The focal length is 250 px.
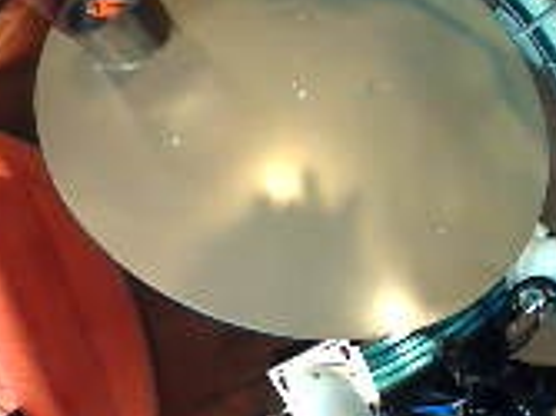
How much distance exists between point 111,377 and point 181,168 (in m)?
0.830

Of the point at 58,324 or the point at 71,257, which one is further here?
the point at 71,257

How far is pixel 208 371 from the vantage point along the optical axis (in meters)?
0.928

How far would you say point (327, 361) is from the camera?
0.322 meters

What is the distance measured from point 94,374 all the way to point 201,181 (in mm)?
759

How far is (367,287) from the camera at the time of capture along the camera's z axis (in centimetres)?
27.8

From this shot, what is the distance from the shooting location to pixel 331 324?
0.271m

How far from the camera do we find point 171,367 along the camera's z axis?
918 mm

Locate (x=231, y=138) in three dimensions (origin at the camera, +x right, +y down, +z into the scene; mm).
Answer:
(-51, -82, 288)

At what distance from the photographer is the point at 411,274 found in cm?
28.3

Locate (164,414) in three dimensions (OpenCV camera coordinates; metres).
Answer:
(-0.543, 1.035, 0.880)

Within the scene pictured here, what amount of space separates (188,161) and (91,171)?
0.134 meters

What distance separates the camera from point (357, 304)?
275 millimetres

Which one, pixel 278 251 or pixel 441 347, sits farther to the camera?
pixel 441 347

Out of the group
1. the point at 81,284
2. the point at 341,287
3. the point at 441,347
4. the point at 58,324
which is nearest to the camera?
the point at 341,287

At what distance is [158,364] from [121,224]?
102.6 cm

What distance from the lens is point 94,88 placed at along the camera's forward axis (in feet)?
0.943

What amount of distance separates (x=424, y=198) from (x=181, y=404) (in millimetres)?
1296

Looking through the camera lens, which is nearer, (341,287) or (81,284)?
(341,287)

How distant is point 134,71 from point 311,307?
38.0 centimetres

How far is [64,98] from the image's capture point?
28.3cm

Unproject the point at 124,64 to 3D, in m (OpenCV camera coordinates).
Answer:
(-0.193, -0.213, 0.291)

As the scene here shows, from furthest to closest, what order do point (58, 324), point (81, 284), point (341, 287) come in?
point (81, 284) > point (58, 324) > point (341, 287)
